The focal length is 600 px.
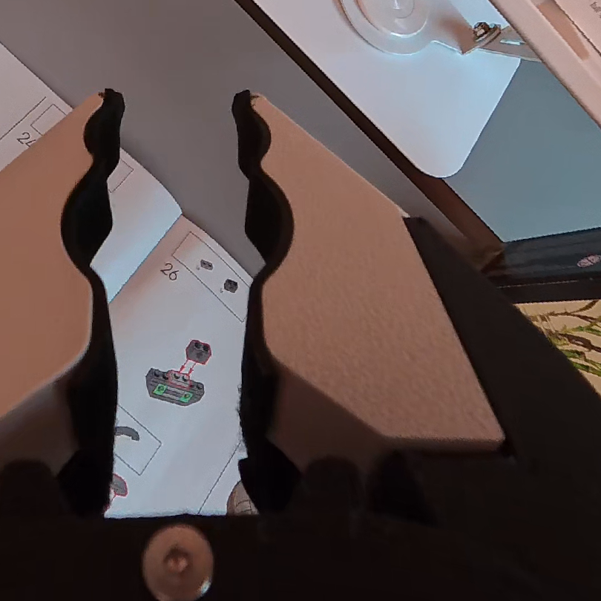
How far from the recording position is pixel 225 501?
32.6 cm

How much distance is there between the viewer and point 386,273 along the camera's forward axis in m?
0.089

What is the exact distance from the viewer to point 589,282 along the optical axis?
0.326 m

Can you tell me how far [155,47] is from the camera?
0.309 meters

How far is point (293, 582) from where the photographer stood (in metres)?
0.057
